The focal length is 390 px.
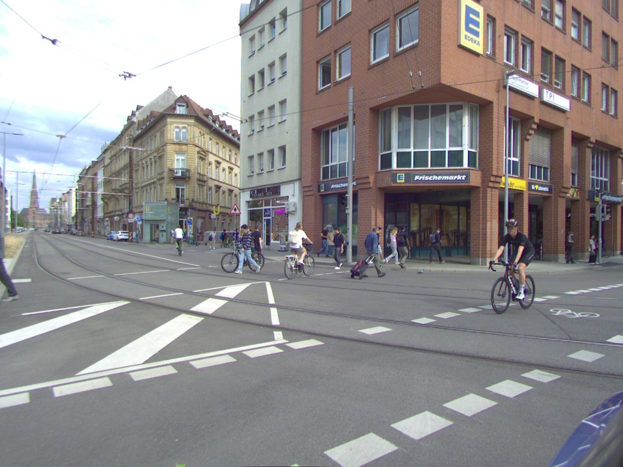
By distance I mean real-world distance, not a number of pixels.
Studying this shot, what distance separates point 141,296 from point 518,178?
755 inches

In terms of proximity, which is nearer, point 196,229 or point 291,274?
point 291,274

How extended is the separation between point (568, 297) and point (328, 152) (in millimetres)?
16052

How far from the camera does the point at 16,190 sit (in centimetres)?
4752

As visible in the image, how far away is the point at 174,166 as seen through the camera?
4603cm

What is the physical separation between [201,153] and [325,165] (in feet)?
102

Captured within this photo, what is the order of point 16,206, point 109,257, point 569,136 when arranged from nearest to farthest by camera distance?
point 109,257, point 569,136, point 16,206

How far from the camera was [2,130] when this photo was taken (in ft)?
91.4

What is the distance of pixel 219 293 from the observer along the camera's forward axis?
9154 millimetres

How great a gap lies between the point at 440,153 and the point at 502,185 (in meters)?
3.77

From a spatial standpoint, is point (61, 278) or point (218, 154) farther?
point (218, 154)

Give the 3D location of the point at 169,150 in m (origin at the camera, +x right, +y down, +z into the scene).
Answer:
(-17.67, -9.98, 46.86)

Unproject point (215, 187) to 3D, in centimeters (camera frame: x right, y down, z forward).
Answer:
(-1394, -639, 5520)

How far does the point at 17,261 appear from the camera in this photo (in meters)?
16.3

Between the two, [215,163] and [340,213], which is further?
[215,163]

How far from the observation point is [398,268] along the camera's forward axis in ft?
55.5

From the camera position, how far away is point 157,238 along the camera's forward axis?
3991 cm

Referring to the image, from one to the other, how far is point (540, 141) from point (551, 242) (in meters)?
5.64

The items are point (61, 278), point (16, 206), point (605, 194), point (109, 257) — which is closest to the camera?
point (61, 278)

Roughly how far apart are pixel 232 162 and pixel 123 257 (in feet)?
145

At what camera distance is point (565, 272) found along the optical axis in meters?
16.9

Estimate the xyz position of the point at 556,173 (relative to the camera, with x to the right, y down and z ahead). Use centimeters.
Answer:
(1407, -332, 2334)

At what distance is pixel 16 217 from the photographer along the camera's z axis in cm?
4758
